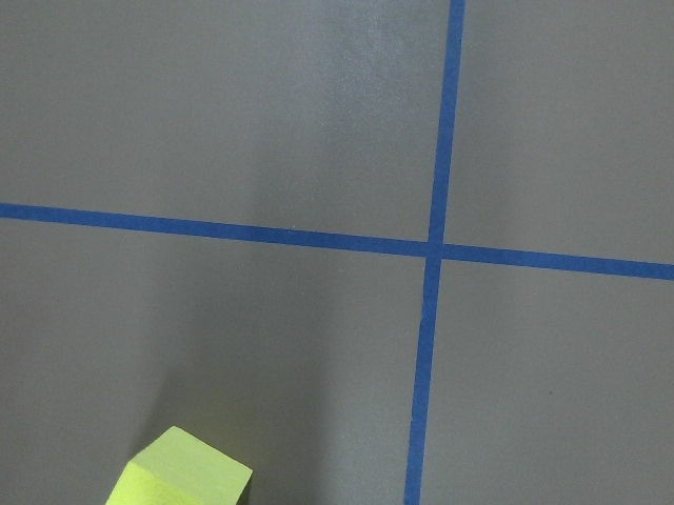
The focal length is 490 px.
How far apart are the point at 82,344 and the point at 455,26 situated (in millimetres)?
337

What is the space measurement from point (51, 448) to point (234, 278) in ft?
0.567

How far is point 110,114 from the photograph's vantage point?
340 millimetres

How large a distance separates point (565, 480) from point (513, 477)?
0.034 metres

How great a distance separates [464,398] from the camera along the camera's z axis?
325 millimetres

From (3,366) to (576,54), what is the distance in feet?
1.474

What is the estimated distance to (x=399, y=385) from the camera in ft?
1.073

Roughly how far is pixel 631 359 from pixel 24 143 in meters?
0.442

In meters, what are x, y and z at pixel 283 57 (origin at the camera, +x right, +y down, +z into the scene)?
(-0.037, -0.134, 0.337)

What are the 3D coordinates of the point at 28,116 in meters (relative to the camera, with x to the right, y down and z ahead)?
(-0.217, -0.095, 0.341)

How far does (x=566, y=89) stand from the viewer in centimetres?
32.9

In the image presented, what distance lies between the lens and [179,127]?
0.338m

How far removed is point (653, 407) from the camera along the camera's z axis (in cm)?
32.1

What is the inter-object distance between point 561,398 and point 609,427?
0.037 metres

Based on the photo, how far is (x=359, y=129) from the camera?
334 mm

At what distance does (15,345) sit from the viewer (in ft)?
1.103

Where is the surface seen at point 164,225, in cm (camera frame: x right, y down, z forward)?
(-11.9, -1.7, 33.6)

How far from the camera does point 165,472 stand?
266 mm
